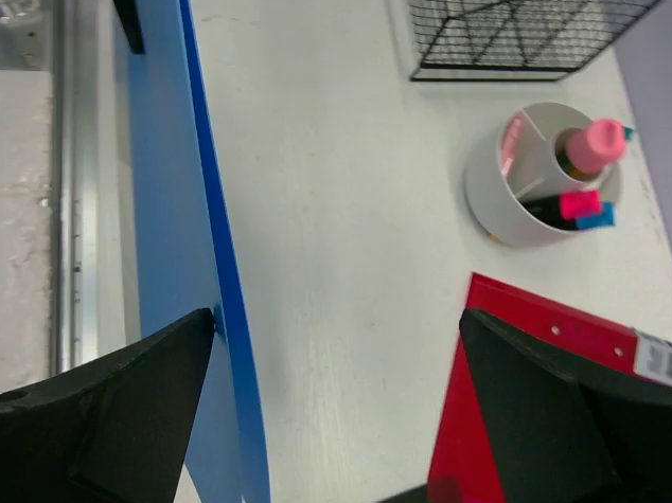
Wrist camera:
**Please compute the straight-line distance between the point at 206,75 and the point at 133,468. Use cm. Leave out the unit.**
46.5

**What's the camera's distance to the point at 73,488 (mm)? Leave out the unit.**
72

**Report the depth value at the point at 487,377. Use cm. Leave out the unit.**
12.4

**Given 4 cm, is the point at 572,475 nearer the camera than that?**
No

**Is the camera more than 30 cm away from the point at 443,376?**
Yes

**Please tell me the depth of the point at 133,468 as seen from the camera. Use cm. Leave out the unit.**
9.2

